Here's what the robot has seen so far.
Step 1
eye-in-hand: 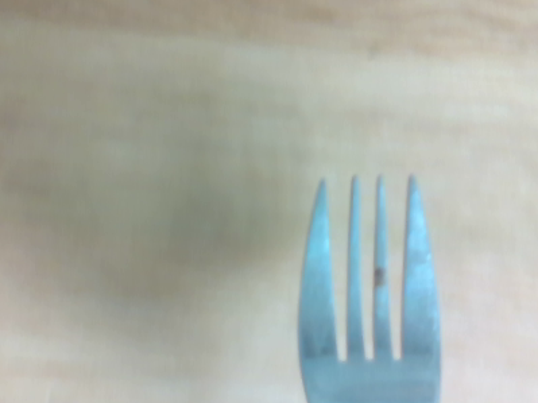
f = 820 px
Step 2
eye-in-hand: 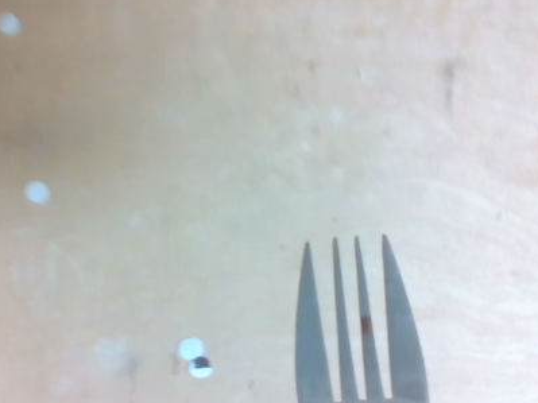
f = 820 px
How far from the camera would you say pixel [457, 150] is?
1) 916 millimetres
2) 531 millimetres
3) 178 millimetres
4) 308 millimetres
4) 308 millimetres
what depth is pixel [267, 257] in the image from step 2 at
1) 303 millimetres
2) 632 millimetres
1) 303 millimetres
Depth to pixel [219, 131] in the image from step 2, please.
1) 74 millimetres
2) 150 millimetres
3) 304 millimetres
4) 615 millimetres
3) 304 millimetres
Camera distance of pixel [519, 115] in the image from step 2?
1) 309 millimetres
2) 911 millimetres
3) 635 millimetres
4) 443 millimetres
1) 309 millimetres
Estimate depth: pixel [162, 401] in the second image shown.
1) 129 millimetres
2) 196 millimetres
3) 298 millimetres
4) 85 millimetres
3) 298 millimetres
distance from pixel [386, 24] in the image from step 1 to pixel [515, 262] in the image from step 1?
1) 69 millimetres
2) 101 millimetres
1) 69 millimetres
